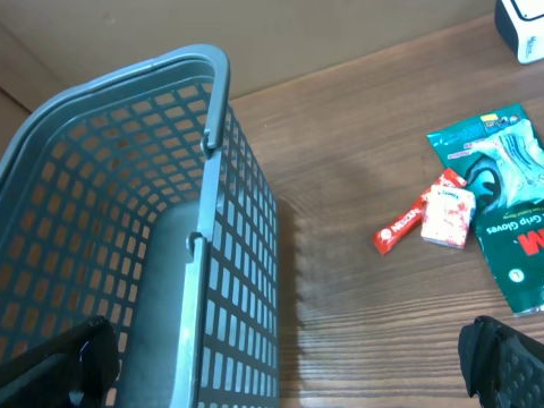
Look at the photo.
Give the depth of point (299, 74) relative to the camera. Report lengths in cm. Digits only. 76.8
Give the depth of point (482, 122) relative to the camera. Report lengths in cm. Digits only. 52.7
Give the depth of point (423, 185) relative to the camera. Report lengths in cm. Digits only. 53.3
